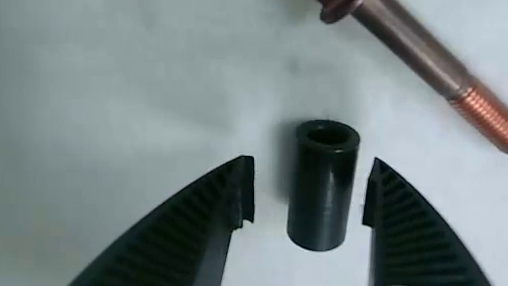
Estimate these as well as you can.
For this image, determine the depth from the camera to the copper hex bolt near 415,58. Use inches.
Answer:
~4.4 in
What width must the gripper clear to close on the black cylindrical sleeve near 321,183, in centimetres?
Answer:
~1.7 cm
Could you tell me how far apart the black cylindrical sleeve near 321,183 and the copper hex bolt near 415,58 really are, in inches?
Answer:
~1.6 in
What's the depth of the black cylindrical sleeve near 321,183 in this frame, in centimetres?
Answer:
~12.1 cm
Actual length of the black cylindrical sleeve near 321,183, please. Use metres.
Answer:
~0.038 m
